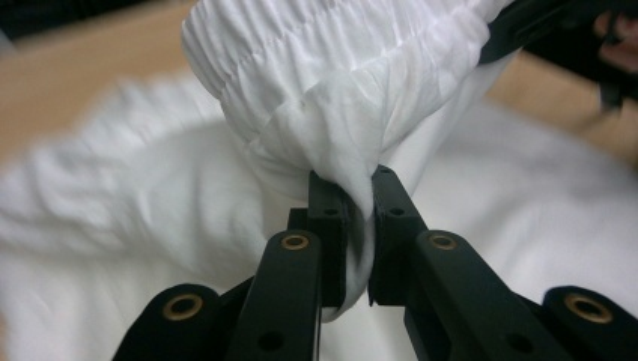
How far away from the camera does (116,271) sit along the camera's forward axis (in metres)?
0.217

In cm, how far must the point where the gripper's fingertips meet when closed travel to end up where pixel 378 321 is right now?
12.6

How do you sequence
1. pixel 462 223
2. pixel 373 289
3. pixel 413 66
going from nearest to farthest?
pixel 373 289
pixel 413 66
pixel 462 223

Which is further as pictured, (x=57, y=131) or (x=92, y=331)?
(x=57, y=131)

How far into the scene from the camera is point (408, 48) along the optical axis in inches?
4.20

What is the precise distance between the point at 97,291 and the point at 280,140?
189 millimetres

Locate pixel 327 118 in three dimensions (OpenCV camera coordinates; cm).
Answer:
(0.3, -1.7, 9.2)

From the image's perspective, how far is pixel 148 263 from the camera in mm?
220

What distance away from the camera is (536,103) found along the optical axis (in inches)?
14.01

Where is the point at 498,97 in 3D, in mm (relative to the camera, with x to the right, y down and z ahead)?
(202, -92, 361)

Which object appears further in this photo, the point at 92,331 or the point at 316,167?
the point at 92,331

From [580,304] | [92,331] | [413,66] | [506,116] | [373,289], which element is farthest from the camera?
[506,116]

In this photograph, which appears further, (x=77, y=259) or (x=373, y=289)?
(x=77, y=259)

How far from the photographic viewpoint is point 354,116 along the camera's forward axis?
9.3cm

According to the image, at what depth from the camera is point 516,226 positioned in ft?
0.831

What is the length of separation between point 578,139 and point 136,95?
17.48 inches

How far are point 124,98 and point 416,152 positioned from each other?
1.006 ft

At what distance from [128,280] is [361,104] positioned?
203 mm

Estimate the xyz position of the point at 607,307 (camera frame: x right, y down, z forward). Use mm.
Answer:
(50, 22, 55)

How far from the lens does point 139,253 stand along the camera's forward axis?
0.222 m

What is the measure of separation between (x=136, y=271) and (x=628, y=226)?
373mm

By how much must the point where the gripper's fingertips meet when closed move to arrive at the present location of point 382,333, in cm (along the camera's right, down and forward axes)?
(3.0, 8.8, 8.7)

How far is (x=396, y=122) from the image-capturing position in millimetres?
109

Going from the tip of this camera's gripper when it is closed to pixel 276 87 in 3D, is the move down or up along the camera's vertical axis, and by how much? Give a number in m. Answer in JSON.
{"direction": "up", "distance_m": 0.035}

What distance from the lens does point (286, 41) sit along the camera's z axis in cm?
10.0

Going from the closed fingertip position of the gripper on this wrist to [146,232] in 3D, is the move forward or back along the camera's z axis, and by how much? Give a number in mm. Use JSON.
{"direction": "forward", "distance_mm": 109}

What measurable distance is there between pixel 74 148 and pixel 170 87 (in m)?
0.110
